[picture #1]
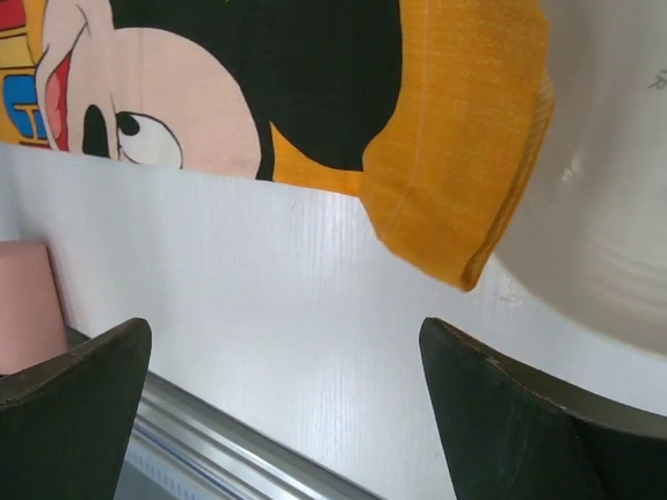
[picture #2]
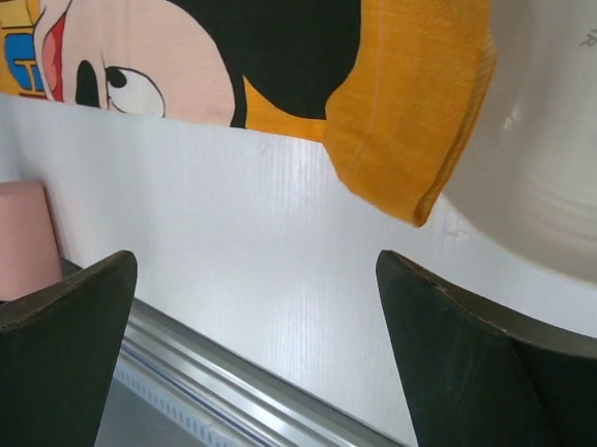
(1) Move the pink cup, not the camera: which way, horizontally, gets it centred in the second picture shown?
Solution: right
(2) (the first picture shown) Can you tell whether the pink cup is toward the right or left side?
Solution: left
